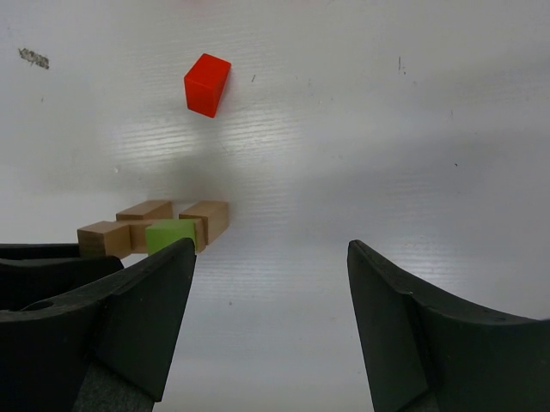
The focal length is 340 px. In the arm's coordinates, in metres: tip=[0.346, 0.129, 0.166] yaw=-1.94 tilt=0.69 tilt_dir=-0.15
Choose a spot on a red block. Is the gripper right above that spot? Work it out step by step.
Red block: at (204, 79)
Spot straight below the gripper: (307, 191)
Offset right in the image ~ -0.079 m
Offset up in the image ~ 0.092 m
Image right, in the arm's axes = (cos(yaw), sin(yaw)) = (cos(-1.94), sin(-1.94)) = (-0.361, -0.933)
Image up, in the arm's axes = (-sin(yaw), cos(yaw)) = (0.933, -0.361)
Move = offset right * image right + offset up * image up = -0.079 * (-0.361, -0.933) + 0.092 * (0.933, -0.361) = (0.114, 0.040) m
Goal = tip + move = (0.346, 0.129) + (0.114, 0.040) = (0.460, 0.169) m
Length of the move = sqrt(0.114**2 + 0.040**2) = 0.121 m
Lined up (within 0.02 m)? 0.121 >= 0.02, so no
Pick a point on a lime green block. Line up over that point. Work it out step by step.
Lime green block: at (165, 232)
Spot straight below the gripper: (307, 191)
Offset right in the image ~ -0.085 m
Offset up in the image ~ -0.015 m
Image right, in the arm's axes = (cos(yaw), sin(yaw)) = (cos(-1.94), sin(-1.94)) = (-0.361, -0.933)
Image up, in the arm's axes = (-sin(yaw), cos(yaw)) = (0.933, -0.361)
Move = offset right * image right + offset up * image up = -0.085 * (-0.361, -0.933) + (-0.015) * (0.933, -0.361) = (0.017, 0.085) m
Goal = tip + move = (0.346, 0.129) + (0.017, 0.085) = (0.363, 0.214) m
Length of the move = sqrt(0.017**2 + 0.085**2) = 0.087 m
Lined up before the move (within 0.02 m)? 0.087 >= 0.02, so no
